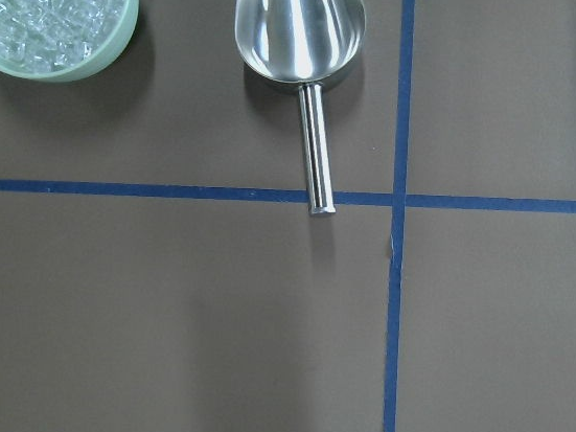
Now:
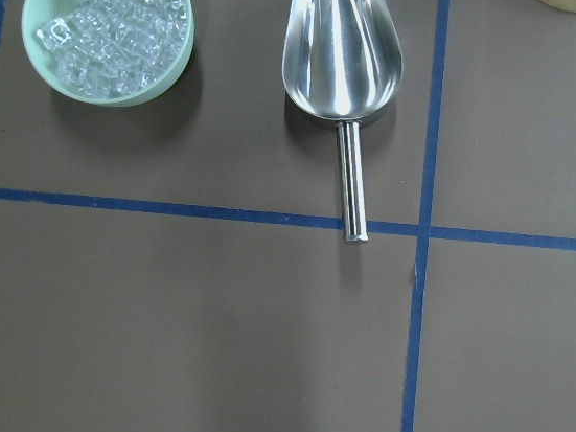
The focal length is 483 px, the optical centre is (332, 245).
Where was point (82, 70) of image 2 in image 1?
[20, 44]
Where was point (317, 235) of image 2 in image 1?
[285, 210]
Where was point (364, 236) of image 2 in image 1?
[330, 208]
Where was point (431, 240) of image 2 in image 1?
[407, 209]
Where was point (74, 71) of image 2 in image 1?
[12, 45]
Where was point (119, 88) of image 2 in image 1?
[60, 61]
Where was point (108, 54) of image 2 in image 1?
[47, 25]
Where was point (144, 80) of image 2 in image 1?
[86, 50]
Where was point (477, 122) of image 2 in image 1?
[452, 80]
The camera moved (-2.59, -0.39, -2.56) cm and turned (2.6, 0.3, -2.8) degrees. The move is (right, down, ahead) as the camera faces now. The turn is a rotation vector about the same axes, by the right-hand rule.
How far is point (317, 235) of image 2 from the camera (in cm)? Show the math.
Match in image 1: (285, 210)
Lens distortion: small
Without the rotation = (285, 210) rotated by (-2.6, -0.3, 2.8) degrees = (284, 230)
Parallax in x = 284 - 317 = -33 px
Pixels from centre = 284 - 332 = -48 px
Depth = (focal length * move right - pixels from centre * move ahead) / parallax = (483 * (-2.59) - (-48) * (-2.56)) / (-33) = (-1250.97 - 122.88) / (-33) = -1373.85 / (-33) = 41.6 cm
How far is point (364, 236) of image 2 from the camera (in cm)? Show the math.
Match in image 1: (330, 208)
Lens distortion: small
Without the rotation = (330, 208) rotated by (-2.6, -0.3, 2.8) degrees = (329, 230)
Parallax in x = 329 - 364 = -35 px
Pixels from centre = 329 - 332 = -3 px
Depth = (focal length * move right - pixels from centre * move ahead) / parallax = (483 * (-2.59) - (-3) * (-2.56)) / (-35) = (-1250.97 - 7.68) / (-35) = -1258.65 / (-35) = 36.0 cm
